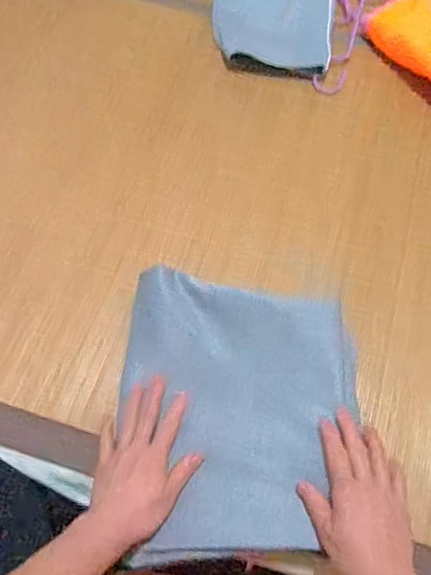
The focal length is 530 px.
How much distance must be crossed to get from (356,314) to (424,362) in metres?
0.095

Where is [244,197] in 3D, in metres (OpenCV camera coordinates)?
(0.040, -0.122, 0.713)

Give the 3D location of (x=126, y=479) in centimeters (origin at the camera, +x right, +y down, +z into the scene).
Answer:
(-8.5, 18.2, 51.9)

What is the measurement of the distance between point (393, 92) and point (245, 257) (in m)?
0.366

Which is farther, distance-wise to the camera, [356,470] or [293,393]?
[293,393]

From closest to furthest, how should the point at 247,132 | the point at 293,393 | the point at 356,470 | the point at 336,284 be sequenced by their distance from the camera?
the point at 356,470, the point at 293,393, the point at 336,284, the point at 247,132

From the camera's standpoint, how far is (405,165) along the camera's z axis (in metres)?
0.733

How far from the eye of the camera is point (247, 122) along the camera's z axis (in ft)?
2.484

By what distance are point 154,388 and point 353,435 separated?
8.46 inches

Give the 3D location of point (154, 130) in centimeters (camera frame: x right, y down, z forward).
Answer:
(-8.8, -22.5, 75.2)

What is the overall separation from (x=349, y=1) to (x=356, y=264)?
0.488 meters

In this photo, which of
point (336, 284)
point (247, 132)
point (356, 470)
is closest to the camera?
point (356, 470)

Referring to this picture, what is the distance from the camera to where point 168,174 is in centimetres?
72.4

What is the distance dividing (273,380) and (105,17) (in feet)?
2.198

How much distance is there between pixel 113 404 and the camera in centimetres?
61.7

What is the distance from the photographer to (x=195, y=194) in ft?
2.353

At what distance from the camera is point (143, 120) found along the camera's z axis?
76.0 cm

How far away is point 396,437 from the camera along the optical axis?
1.952 ft

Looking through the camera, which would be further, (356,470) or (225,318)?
(225,318)

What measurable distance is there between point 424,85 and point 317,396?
531 millimetres

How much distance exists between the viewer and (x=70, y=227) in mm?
693

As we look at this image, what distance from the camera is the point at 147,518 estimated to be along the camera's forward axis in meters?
0.503

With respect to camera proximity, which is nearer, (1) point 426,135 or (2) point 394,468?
(2) point 394,468
